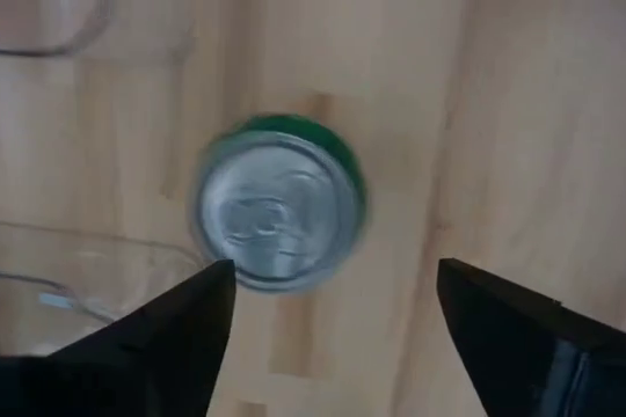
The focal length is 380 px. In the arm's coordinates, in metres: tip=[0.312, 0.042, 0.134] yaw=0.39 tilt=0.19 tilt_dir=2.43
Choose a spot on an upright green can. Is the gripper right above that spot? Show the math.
Upright green can: at (279, 209)
Going straight down, the gripper lands at: (333, 262)
Error right in the image ~ -0.017 m
Error up in the image ~ 0.018 m
Image right, in the arm's axes = (cos(yaw), sin(yaw)) = (cos(0.39), sin(0.39)) = (0.925, 0.380)
Image up, in the arm's axes = (-sin(yaw), cos(yaw)) = (-0.380, 0.925)
Move = error right * image right + error up * image up = -0.017 * (0.925, 0.380) + 0.018 * (-0.380, 0.925) = (-0.023, 0.010) m
Goal = tip + move = (0.312, 0.042) + (-0.023, 0.010) = (0.289, 0.052) m
Length of the move = sqrt((-0.023)**2 + 0.010**2) = 0.025 m
Lined up (within 0.02 m)? 0.025 >= 0.02, so no
